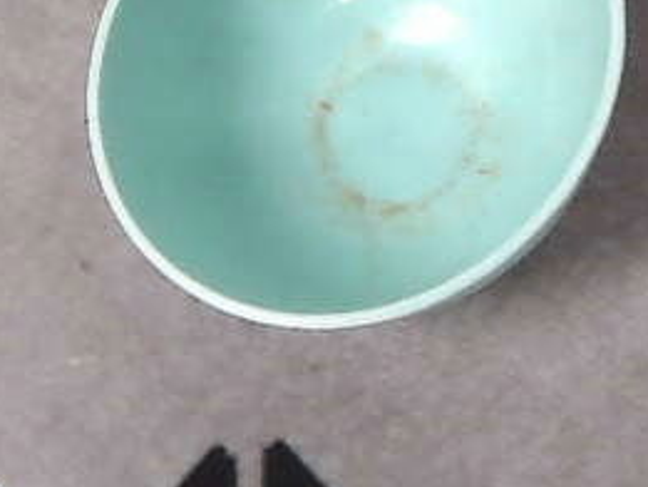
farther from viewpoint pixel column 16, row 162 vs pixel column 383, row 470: pixel column 16, row 162
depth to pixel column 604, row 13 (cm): 22
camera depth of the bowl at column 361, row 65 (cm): 29
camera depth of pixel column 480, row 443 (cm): 27
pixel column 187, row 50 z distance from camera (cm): 28
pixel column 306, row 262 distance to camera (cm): 27
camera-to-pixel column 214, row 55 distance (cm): 28
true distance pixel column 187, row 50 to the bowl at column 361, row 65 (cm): 5
